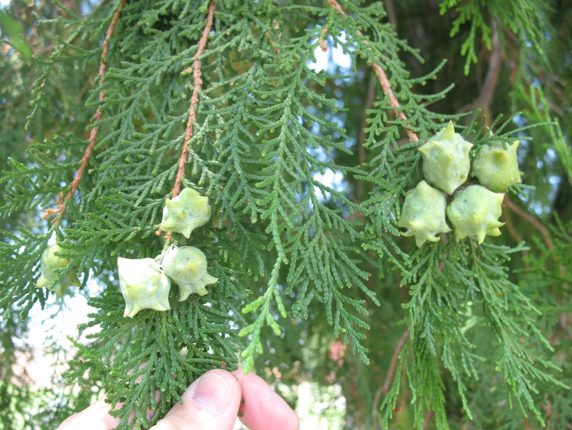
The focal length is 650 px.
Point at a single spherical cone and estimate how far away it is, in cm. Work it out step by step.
Position in the image: (446, 160)
Endpoints: (445, 191), (450, 122)
Size in pixels = √((450 − 445)² + (191 − 122)²) = 69 px
Real size ≈ 2.2 cm
Depth = focal length × real size ÷ size in pixels = 650 × 2.2 ÷ 69 = 20.7 cm
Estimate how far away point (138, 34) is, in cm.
25.2
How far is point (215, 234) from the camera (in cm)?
21.2
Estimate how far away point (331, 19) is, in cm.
23.3
